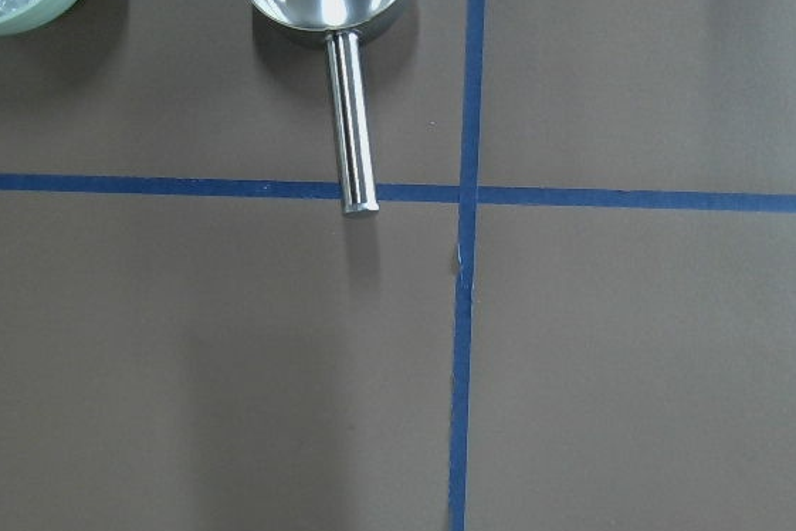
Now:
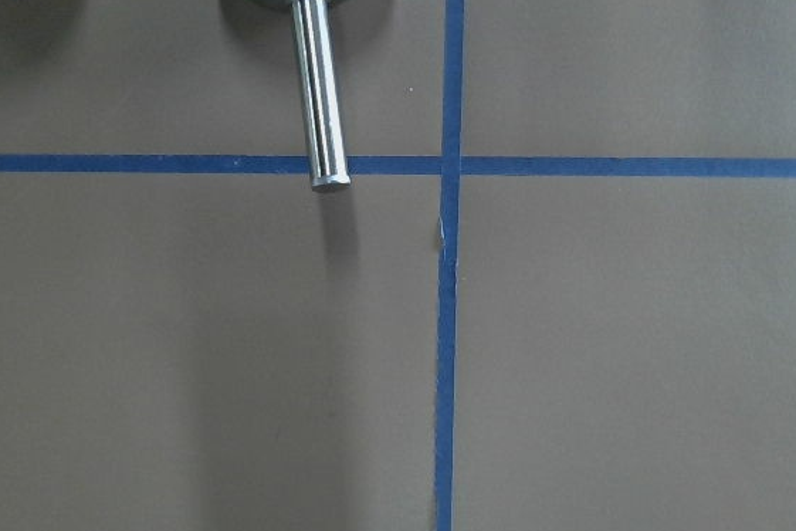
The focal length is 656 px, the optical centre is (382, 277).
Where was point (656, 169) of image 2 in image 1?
[659, 202]
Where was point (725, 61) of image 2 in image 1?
[724, 104]
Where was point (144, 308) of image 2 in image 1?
[174, 324]
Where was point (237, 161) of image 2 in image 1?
[267, 186]
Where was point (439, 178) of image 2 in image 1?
[457, 206]
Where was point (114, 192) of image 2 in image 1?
[148, 213]
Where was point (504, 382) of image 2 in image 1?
[516, 399]
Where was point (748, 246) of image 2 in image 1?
[744, 275]
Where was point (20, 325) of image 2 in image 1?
[54, 338]
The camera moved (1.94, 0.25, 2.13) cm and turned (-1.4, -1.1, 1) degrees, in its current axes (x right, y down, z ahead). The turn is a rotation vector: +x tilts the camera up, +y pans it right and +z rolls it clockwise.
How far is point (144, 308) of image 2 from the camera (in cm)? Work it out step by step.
In image 1: (174, 324)
Lens distortion: small
Without the rotation = (174, 324) rotated by (1.4, 1.1, -1) degrees = (189, 311)
Parallax in x = 189 - 144 = 45 px
Pixels from centre = 189 - 382 = -193 px
Depth = (focal length * move right - pixels from centre * move ahead) / parallax = (656 * 1.94 - (-193) * 2.13) / 45 = (1272.64 - (-411.09)) / 45 = 1683.73 / 45 = 37.4 cm
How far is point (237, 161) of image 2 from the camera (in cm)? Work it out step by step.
In image 1: (267, 186)
Lens distortion: small
Without the rotation = (267, 186) rotated by (1.4, 1.1, -1) degrees = (278, 172)
Parallax in x = 278 - 237 = 41 px
Pixels from centre = 278 - 382 = -104 px
Depth = (focal length * move right - pixels from centre * move ahead) / parallax = (656 * 1.94 - (-104) * 2.13) / 41 = (1272.64 - (-221.52)) / 41 = 1494.16 / 41 = 36.4 cm
